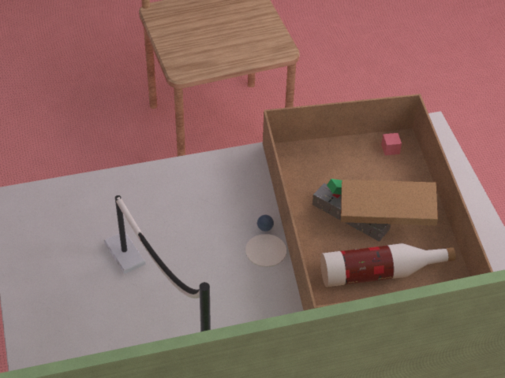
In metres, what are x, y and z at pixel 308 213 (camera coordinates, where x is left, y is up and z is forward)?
(-0.135, -0.058, 2.417)

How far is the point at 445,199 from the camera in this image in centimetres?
241.5

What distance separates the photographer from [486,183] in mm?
3484

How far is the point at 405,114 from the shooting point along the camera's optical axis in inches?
101.33

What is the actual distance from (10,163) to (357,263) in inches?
66.34

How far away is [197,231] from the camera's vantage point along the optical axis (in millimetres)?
2375

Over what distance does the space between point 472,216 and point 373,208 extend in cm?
27.8

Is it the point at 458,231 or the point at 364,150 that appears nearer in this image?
the point at 458,231

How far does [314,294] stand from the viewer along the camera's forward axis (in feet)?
7.407

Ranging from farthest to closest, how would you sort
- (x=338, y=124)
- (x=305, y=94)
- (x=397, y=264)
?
(x=305, y=94)
(x=338, y=124)
(x=397, y=264)

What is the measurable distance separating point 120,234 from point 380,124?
75.3cm

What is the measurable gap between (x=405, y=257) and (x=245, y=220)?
0.400 meters

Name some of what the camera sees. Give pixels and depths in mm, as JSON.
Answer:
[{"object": "ball", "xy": [265, 223], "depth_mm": 2351}, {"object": "coaster", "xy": [266, 250], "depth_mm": 2336}]

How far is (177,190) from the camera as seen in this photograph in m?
2.462

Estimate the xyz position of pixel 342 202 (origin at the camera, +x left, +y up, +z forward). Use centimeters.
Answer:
(-20.6, -3.2, 232.0)

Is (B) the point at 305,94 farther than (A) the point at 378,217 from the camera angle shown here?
Yes

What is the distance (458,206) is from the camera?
2.329 meters

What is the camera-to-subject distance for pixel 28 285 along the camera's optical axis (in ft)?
7.422
